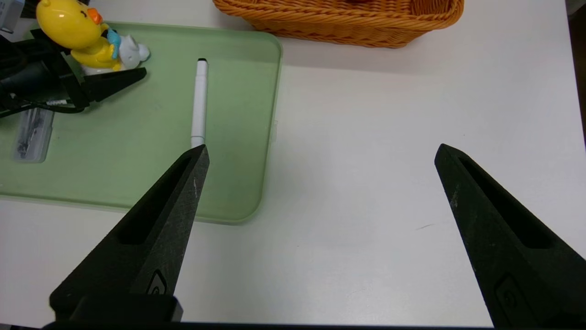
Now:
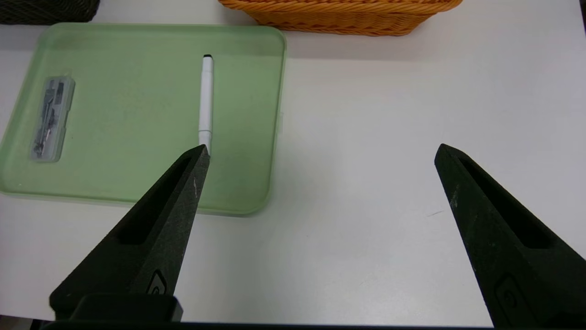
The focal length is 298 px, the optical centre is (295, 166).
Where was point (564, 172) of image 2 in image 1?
[546, 189]
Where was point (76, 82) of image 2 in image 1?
hidden
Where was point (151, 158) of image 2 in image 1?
[142, 163]
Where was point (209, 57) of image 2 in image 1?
[204, 61]
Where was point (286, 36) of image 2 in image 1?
[283, 43]
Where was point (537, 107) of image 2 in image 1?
[524, 124]
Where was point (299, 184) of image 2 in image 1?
[292, 193]
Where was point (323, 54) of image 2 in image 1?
[319, 63]
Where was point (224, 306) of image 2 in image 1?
[214, 314]
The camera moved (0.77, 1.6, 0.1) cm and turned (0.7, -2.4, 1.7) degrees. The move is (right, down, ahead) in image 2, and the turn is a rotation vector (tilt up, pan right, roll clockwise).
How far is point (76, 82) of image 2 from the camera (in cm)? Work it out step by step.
Match in image 1: hidden, so can't triangulate
Estimated depth ≈ 43.6 cm
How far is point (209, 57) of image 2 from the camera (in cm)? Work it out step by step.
Match in image 1: (204, 61)
Lens distortion: small
Without the rotation = (204, 61) rotated by (-0.7, 2.4, -1.7) degrees = (215, 69)
Shift in y = 69 - 57 = 12 px
Pixels from centre = 69 - 166 = -97 px
Depth = (focal length · move down - pixels from centre · move ahead) / shift = (298 · 1.6 - (-97) · 0.1) / 12 = (476.8 - (-9.7)) / 12 = 486.5 / 12 = 40.5 cm
